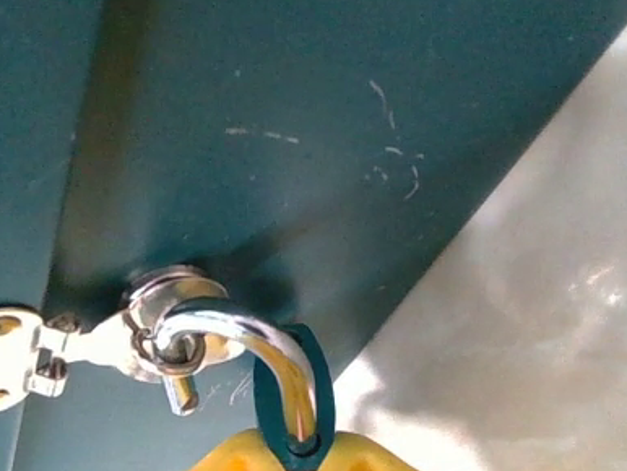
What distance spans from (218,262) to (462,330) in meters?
0.04

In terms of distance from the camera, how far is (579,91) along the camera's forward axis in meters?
0.08

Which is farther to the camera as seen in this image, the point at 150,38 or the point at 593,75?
the point at 593,75

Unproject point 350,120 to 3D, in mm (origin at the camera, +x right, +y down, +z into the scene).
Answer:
(4, -13, 71)

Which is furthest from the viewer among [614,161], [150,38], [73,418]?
[73,418]

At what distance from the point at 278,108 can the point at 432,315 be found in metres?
0.05

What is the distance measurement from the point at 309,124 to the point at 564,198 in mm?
36

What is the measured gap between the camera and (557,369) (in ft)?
0.28

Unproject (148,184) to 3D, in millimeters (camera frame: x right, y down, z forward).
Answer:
(-17, -5, 67)

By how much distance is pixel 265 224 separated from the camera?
0.08m

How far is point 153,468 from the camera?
0.13 m

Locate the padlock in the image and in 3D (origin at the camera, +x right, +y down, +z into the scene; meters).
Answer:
(285, 372), at (-0.004, 0.017, 0.081)

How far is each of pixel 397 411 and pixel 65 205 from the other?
71mm

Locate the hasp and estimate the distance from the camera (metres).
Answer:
[28,359], 0.076 metres

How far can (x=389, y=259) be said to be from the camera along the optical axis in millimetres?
98

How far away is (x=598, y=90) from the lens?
7.8cm

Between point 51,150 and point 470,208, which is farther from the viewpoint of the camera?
point 470,208

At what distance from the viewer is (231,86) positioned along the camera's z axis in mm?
62

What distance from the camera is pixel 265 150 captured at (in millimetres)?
70
